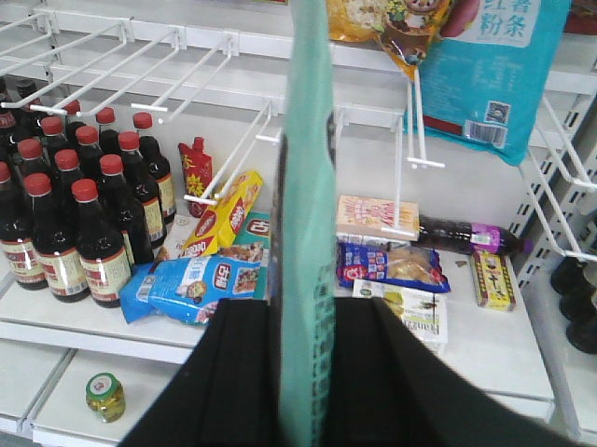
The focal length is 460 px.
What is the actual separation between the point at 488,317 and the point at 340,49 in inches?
19.59

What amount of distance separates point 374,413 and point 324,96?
0.06 meters

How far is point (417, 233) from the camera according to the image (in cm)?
82.4

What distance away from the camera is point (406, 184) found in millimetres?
868

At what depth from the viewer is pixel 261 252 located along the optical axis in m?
0.75

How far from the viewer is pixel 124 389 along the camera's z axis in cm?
89.6

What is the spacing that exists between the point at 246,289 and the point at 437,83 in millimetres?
405

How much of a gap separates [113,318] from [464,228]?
2.090 feet

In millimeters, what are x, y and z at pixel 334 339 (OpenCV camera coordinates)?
(7, 26, 95)

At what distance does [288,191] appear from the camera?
0.274 feet

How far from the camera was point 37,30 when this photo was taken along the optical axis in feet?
2.51

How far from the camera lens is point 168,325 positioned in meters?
0.72

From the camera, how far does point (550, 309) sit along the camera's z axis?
2.754 ft

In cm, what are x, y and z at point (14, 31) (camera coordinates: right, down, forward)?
(-48.4, -31.3, 79.2)

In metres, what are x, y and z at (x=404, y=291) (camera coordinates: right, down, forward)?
(0.177, 0.130, 0.771)

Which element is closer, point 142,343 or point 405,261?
point 142,343

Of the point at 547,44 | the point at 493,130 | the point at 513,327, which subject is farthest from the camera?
the point at 513,327

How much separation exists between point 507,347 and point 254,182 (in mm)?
519

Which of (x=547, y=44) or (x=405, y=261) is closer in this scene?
(x=547, y=44)

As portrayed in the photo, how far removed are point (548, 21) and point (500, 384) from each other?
498 millimetres

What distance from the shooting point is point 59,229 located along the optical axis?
2.215 ft

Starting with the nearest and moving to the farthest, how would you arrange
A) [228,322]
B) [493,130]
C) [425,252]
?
[228,322] → [493,130] → [425,252]

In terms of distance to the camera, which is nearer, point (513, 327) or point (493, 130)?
point (493, 130)
